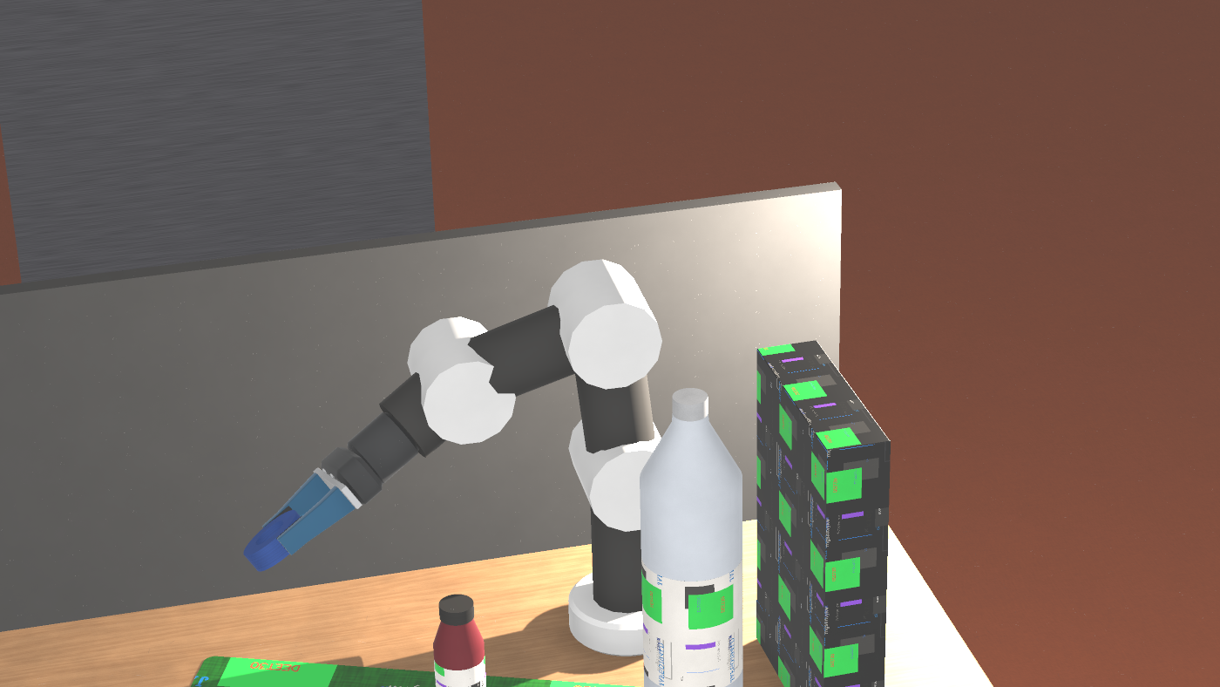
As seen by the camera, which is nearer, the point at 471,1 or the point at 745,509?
the point at 745,509

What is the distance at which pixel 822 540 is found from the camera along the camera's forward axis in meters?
2.34

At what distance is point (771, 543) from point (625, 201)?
2.99 m

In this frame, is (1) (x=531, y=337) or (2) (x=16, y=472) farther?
(2) (x=16, y=472)

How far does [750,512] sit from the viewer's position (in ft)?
9.72

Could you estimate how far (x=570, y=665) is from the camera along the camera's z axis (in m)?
2.56

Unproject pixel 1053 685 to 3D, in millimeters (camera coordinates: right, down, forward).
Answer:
(627, 483, 3963)

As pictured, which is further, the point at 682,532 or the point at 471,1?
the point at 471,1

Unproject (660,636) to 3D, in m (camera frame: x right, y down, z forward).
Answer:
(0.044, 0.254, 2.434)

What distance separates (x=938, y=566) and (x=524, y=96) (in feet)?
6.61

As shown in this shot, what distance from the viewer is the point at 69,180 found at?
15.587ft

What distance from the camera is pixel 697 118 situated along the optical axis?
19.074 feet

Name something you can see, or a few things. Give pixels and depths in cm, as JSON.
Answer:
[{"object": "bottle", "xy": [458, 645], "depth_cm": 241.1}]

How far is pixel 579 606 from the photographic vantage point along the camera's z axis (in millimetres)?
2588

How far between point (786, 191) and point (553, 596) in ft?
1.57

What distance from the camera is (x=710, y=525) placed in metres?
2.37

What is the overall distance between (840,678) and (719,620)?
11.5 cm

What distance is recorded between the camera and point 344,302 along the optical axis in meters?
2.74
